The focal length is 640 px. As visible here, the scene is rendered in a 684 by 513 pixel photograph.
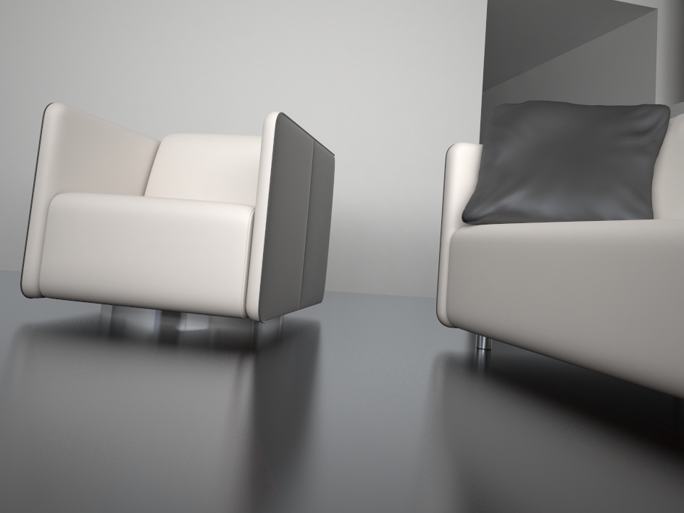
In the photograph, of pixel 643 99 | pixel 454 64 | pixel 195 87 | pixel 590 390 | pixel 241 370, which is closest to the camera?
pixel 241 370

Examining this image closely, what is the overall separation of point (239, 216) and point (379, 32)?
8.94ft

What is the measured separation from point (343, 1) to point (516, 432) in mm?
3558

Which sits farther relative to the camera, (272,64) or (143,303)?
(272,64)

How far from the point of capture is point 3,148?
3.60m

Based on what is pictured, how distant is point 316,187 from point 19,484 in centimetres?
170

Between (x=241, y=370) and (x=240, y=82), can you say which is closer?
(x=241, y=370)

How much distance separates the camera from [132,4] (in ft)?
12.2

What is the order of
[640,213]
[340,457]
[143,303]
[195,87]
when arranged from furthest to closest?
1. [195,87]
2. [143,303]
3. [640,213]
4. [340,457]

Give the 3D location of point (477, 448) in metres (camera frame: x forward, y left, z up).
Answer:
(0.98, -0.20, -0.28)

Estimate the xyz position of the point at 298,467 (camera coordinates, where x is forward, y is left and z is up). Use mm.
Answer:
(836, 54, -261)

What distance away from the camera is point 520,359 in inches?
73.9

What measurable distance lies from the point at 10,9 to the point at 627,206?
3514 millimetres

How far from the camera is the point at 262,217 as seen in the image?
1.80m

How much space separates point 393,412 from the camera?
1.15 m

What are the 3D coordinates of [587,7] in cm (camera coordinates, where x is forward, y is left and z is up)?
(471, -190, 191)

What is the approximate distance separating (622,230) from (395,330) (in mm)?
1144

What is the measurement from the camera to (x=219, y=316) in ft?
6.13

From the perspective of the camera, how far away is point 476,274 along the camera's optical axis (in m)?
1.87

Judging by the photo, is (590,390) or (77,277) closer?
(590,390)

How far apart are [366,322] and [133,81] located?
225 cm

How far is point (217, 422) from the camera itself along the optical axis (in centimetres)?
100

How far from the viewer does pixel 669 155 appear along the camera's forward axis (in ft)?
6.10
